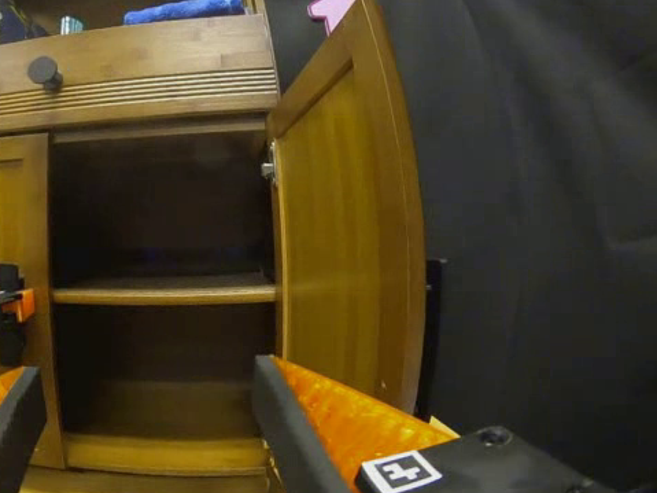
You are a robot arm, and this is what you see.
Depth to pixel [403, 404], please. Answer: 24.5 centimeters
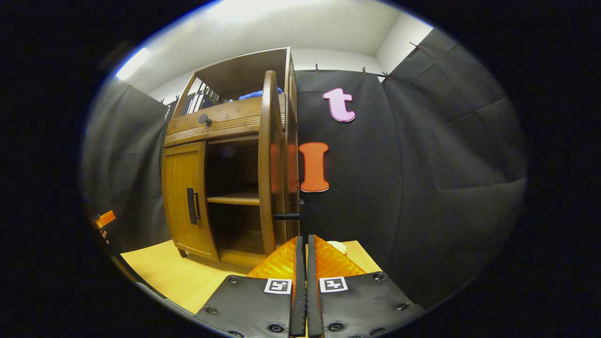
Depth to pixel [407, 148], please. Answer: 81.0 centimeters
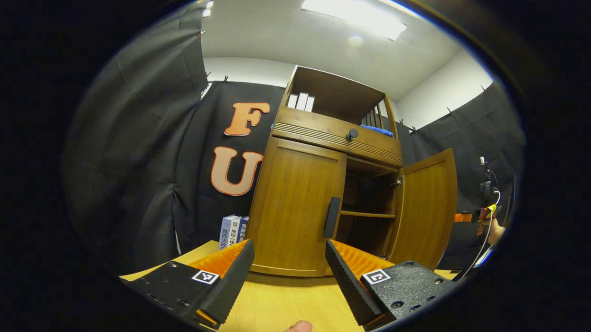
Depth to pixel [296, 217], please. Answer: 43.0 centimeters
